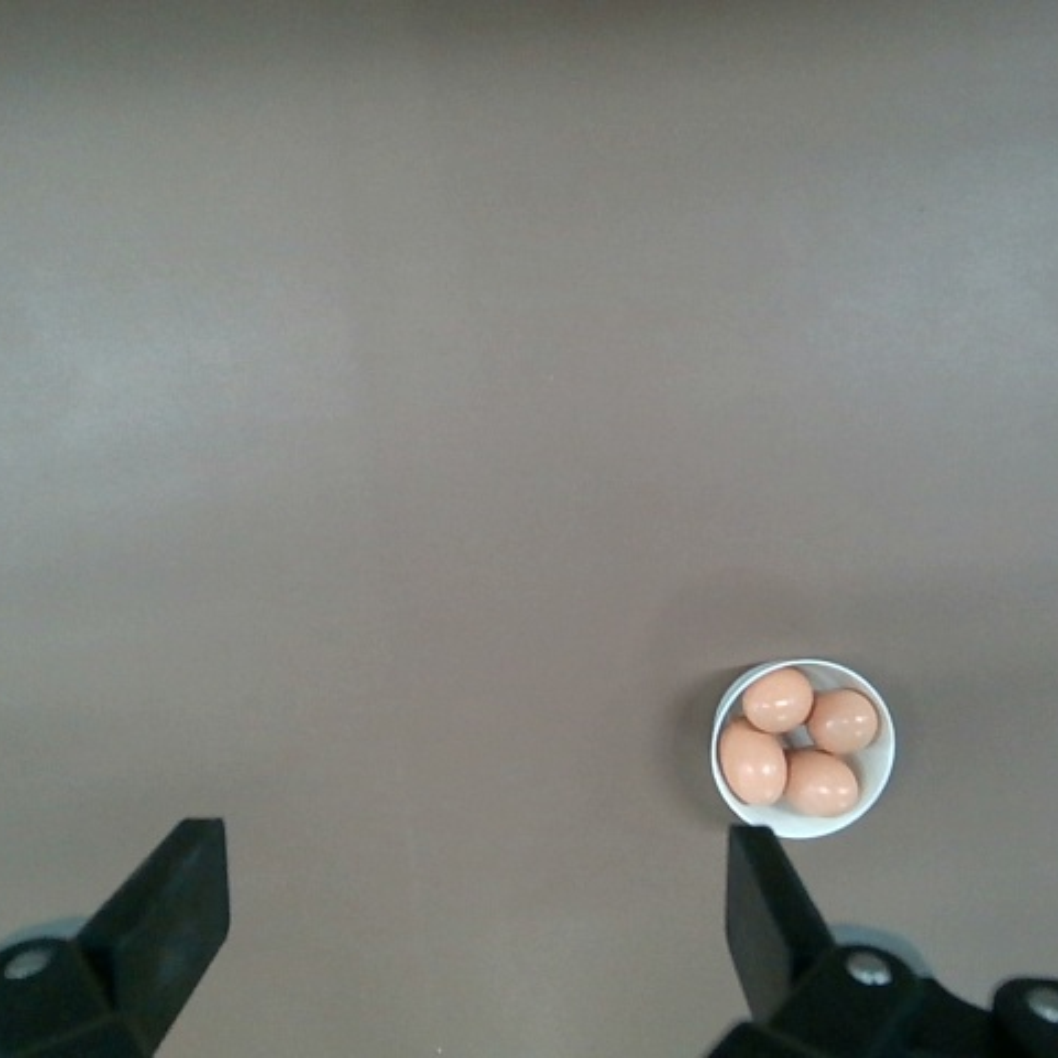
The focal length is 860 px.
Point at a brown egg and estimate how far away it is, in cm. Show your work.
Location: (840, 717)
Edge pixels: (810, 721), (878, 721)
Span in the image = 878 - 810 = 68 px
Physical span ≈ 4.2 cm
Distance from the camera = focal length · physical span / span in the image = 860 · 4.2 / 68 = 53.1 cm
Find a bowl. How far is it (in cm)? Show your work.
Location: (871, 765)
Edge pixels: (802, 660), (802, 838)
Span in the image = 838 - 660 = 178 px
Physical span ≈ 11.5 cm
Distance from the camera = focal length · physical span / span in the image = 860 · 11.5 / 178 = 55.6 cm
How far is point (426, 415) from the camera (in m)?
0.561
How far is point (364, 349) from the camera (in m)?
0.556
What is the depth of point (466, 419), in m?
0.562
